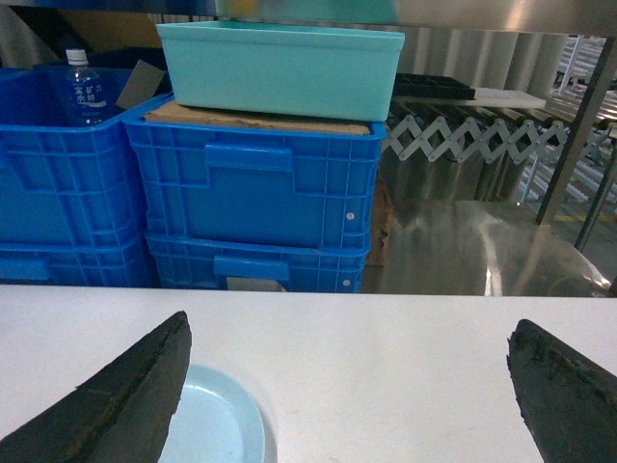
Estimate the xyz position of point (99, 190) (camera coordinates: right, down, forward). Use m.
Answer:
(-0.257, -0.060, 0.458)

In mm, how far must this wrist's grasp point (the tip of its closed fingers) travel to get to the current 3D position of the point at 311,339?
360

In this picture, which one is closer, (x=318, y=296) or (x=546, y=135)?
(x=318, y=296)

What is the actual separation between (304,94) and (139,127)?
0.673 feet

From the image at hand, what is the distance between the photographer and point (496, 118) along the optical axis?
4.274 ft

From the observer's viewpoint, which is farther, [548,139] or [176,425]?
[548,139]

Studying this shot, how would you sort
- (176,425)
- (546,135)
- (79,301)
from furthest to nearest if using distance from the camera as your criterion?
(546,135), (79,301), (176,425)

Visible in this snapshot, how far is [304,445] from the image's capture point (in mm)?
333

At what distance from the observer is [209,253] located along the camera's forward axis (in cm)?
53.3

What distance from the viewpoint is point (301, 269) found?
537 mm

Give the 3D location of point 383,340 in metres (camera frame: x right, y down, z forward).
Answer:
(0.080, 0.117, 0.453)

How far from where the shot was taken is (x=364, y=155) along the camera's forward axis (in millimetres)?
457

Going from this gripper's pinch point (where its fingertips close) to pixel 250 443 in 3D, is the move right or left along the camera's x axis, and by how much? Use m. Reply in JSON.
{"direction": "left", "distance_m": 0.064}

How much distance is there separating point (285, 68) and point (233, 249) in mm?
245

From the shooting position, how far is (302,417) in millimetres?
357

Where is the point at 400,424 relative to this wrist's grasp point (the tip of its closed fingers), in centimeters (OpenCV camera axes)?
(7.1, 14.9, 25.7)

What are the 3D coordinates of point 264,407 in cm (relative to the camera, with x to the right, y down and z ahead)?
(-4.8, 15.8, 36.4)

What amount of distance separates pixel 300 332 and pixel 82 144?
32.5cm

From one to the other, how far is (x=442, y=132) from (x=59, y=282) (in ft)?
3.883

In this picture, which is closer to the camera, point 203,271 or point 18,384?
point 18,384

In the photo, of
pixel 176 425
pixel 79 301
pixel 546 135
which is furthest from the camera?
pixel 546 135

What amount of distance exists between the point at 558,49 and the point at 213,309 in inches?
78.76

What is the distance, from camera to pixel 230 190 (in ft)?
1.595

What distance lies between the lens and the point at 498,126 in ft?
4.275

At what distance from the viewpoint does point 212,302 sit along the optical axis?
492mm

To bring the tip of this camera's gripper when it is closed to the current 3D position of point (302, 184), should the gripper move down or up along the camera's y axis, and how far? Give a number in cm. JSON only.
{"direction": "up", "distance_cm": 9.2}

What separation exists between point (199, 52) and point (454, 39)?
1.586 meters
